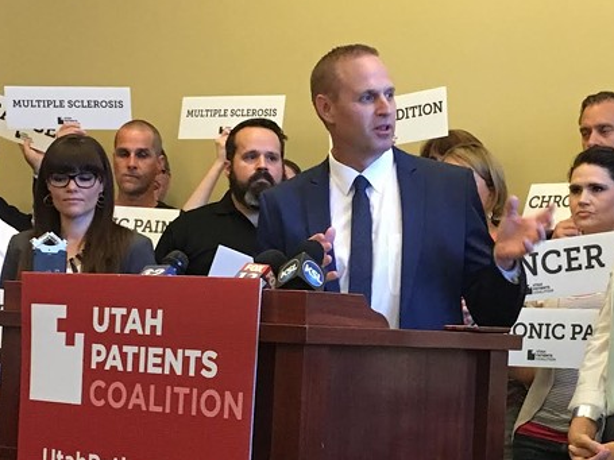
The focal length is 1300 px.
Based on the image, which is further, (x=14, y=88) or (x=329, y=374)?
(x=14, y=88)

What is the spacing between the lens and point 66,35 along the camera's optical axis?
623 centimetres

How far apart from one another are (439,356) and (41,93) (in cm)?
343

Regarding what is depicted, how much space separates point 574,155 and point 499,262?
6.34 feet

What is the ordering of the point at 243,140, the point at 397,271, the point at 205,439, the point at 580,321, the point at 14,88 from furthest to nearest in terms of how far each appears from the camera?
the point at 14,88
the point at 243,140
the point at 580,321
the point at 397,271
the point at 205,439

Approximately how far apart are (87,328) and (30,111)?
3320 millimetres

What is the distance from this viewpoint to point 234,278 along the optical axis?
180cm

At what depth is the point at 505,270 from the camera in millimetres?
2645

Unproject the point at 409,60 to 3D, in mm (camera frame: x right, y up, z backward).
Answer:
(392, 647, -4967)

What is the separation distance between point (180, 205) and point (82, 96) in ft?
2.70

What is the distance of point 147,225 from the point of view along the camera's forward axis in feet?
15.3

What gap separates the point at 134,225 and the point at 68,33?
1843 mm

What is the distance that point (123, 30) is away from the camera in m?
6.03

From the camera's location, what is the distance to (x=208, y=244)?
4034 millimetres

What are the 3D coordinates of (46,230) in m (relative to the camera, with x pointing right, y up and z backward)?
(-0.69, 0.00, -3.52)

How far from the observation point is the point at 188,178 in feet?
18.8

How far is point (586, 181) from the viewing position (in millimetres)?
3464

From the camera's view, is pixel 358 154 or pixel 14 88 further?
pixel 14 88

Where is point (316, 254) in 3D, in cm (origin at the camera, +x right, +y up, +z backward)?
(1, -4, -200)

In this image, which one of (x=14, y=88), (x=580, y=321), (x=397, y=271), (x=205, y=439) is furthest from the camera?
(x=14, y=88)

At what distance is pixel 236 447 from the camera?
174cm

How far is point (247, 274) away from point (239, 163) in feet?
7.21

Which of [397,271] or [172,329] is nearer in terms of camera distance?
[172,329]
